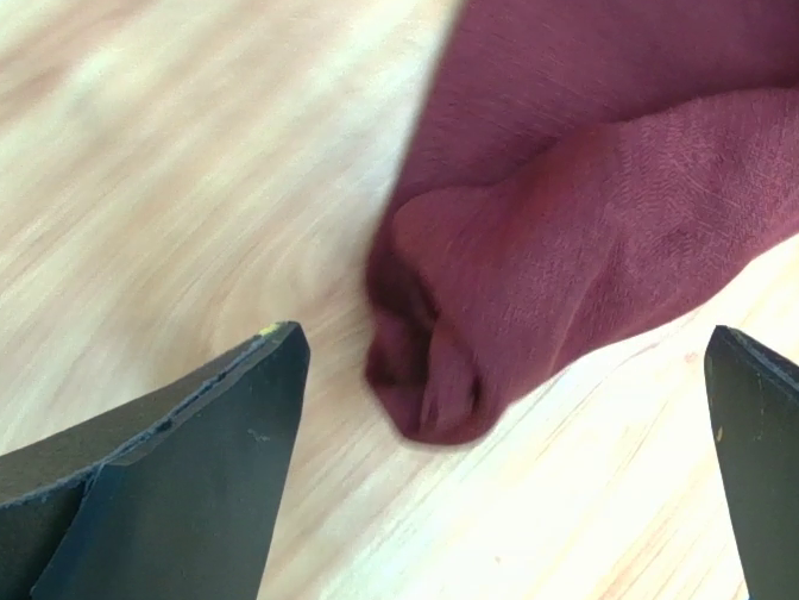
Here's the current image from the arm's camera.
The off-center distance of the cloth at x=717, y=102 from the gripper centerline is 6.0 centimeters to the right.
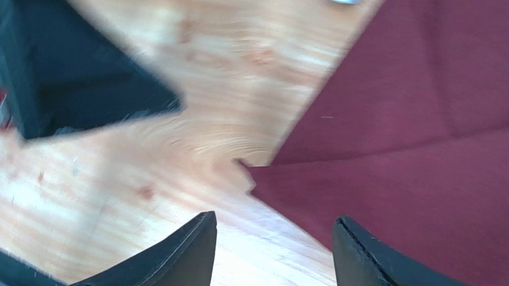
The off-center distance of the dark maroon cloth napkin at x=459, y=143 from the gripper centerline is 14.7 centimeters to the right.
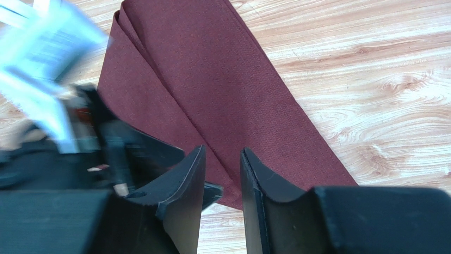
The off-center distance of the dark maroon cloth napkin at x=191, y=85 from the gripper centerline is 4.5 centimeters to the left.
